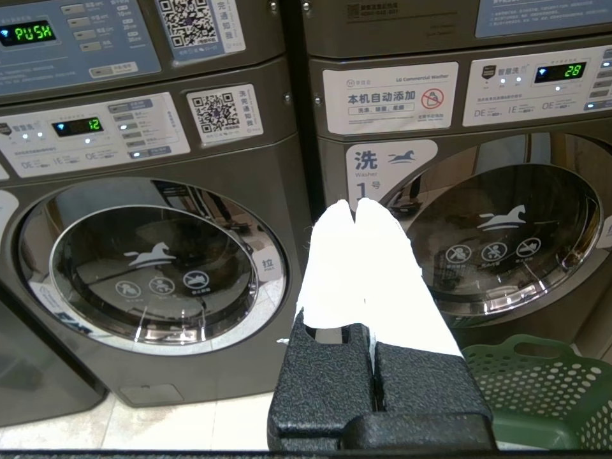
(1) How far back from the lens is the spot at <51, 294>? Round it.
Solution: 34 inches
(2) Depth of the tiled floor near <197, 426> from the viewer? Round it.
Solution: 48 inches
(3) Depth estimate for the spot at <406, 32>, please. Round it.
Solution: 21 inches
(4) Need to know how much deeper the spot at <510, 264> is than the spot at <542, 57>. Round it.
Solution: 13 inches
(5) Determine the distance from the spot at <51, 294> to the tiled floor near <197, 426>. Round it.
Solution: 24 inches
(6) Where along the depth axis is the spot at <431, 199>, counting from the camera? Round it.
Solution: 29 inches
(7) If I'm looking through this camera, how far away is the spot at <250, 331>? Round it.
Solution: 40 inches
(8) What depth does the camera see the spot at <530, 370> at? Round it.
Solution: 40 inches
